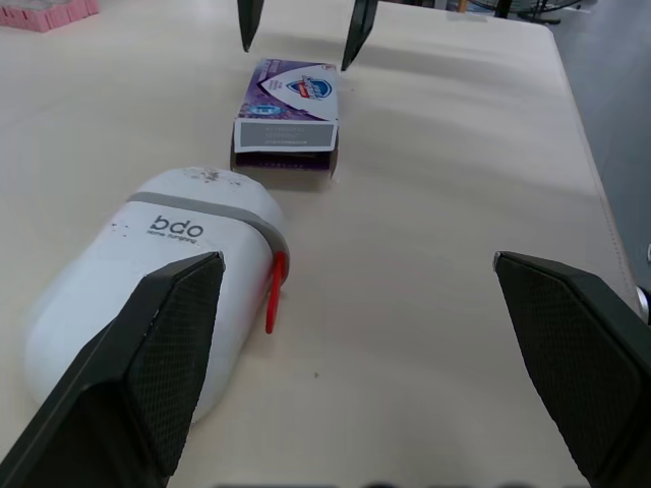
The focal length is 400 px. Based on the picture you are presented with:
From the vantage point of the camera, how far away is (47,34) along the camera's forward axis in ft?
1.357

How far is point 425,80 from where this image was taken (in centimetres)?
35.2

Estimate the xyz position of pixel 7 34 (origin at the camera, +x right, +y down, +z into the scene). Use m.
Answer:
(-0.334, -0.214, 0.409)

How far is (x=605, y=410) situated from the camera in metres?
0.063

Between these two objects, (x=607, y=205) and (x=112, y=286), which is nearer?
(x=112, y=286)

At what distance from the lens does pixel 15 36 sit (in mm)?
404

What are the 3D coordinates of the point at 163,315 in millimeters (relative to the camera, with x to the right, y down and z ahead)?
(-28, 13, 66)

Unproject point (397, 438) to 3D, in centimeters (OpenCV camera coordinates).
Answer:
(2.0, 5.7, 11.5)

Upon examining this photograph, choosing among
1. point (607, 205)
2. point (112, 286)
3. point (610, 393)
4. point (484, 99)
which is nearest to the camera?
point (610, 393)

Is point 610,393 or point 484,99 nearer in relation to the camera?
point 610,393

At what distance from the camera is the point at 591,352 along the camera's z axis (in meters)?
0.066

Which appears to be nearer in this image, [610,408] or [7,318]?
[610,408]

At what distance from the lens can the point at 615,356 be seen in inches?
2.39

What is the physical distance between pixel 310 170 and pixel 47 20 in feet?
1.313

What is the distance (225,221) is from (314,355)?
0.057m

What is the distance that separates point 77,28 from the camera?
0.435m

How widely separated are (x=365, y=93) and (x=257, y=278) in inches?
9.15

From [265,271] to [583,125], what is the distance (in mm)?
282

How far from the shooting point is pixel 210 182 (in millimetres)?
161

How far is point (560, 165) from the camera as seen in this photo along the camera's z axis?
0.254 meters

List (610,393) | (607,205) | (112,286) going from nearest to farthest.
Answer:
(610,393), (112,286), (607,205)

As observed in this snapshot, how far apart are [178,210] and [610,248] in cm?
20.3

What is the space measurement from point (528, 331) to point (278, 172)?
0.584 feet
